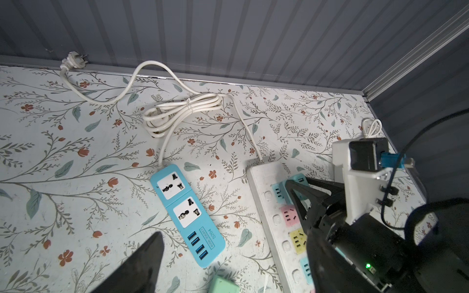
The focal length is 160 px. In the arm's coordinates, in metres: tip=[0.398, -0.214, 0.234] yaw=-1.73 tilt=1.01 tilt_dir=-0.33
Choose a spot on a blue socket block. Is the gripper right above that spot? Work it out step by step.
Blue socket block: at (202, 237)
Where the gripper would land: (200, 246)
Offset right in the image ≈ 0.002 m
Offset up in the image ≈ 0.011 m
Image right, in the arm's axes = (cos(yaw), sin(yaw)) = (cos(-1.73), sin(-1.73)) = (-0.159, -0.987)
Image up, in the arm's axes = (-sin(yaw), cos(yaw)) = (0.987, -0.159)
Move = offset right × image right + offset up × image up = 0.002 × (-0.159, -0.987) + 0.011 × (0.987, -0.159) = (0.011, -0.004) m
Goal = tip + move = (0.398, -0.214) + (0.011, -0.004) = (0.409, -0.218) m
Length of the move = √(0.011² + (-0.004)²) = 0.012 m
Lined up (within 0.02 m)? 0.012 < 0.02, so yes
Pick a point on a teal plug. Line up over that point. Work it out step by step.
Teal plug: at (218, 284)
Where the gripper would land: (200, 246)
Offset right in the image ≈ 0.031 m
Offset up in the image ≈ -0.046 m
Image right, in the arm's axes = (cos(yaw), sin(yaw)) = (cos(-1.73), sin(-1.73)) = (-0.159, -0.987)
Image up, in the arm's axes = (-sin(yaw), cos(yaw)) = (0.987, -0.159)
Move = offset right × image right + offset up × image up = 0.031 × (-0.159, -0.987) + (-0.046) × (0.987, -0.159) = (-0.050, -0.023) m
Goal = tip + move = (0.398, -0.214) + (-0.050, -0.023) = (0.348, -0.237) m
Length of the move = √((-0.050)² + (-0.023)²) = 0.055 m
Already lined up (within 0.02 m)? 0.055 ≥ 0.02, so no
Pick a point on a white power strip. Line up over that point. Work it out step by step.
White power strip: at (266, 174)
Where the gripper would land: (200, 246)
Offset right in the image ≈ 0.120 m
Offset up in the image ≈ 0.117 m
Image right, in the arm's axes = (cos(yaw), sin(yaw)) = (cos(-1.73), sin(-1.73)) = (-0.159, -0.987)
Image up, in the arm's axes = (-sin(yaw), cos(yaw)) = (0.987, -0.159)
Move = offset right × image right + offset up × image up = 0.120 × (-0.159, -0.987) + 0.117 × (0.987, -0.159) = (0.096, -0.137) m
Goal = tip + move = (0.398, -0.214) + (0.096, -0.137) = (0.494, -0.351) m
Length of the move = √(0.096² + (-0.137)²) = 0.167 m
Already lined up (within 0.02 m)? 0.167 ≥ 0.02, so no
